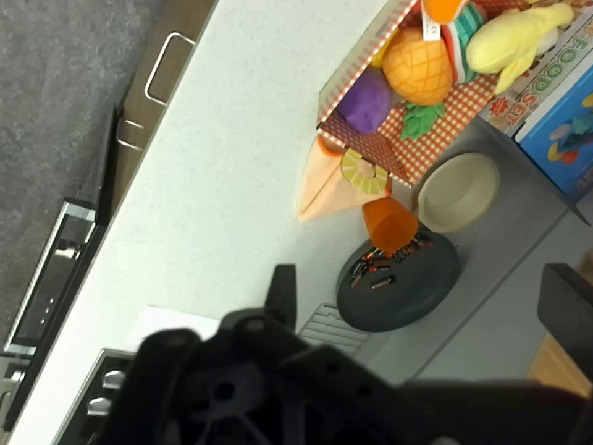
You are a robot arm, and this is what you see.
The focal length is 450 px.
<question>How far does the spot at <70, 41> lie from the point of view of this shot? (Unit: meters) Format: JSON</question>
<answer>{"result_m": 1.352}</answer>
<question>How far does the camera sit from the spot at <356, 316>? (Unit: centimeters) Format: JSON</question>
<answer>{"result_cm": 87.9}</answer>
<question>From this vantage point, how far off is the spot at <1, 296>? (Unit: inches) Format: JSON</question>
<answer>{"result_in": 69.5}</answer>
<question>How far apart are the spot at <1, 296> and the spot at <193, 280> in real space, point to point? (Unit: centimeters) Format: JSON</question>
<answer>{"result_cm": 137.0}</answer>
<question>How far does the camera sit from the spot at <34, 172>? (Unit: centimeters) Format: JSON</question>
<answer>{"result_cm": 154.1}</answer>
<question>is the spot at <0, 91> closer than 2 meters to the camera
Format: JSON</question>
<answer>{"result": true}</answer>
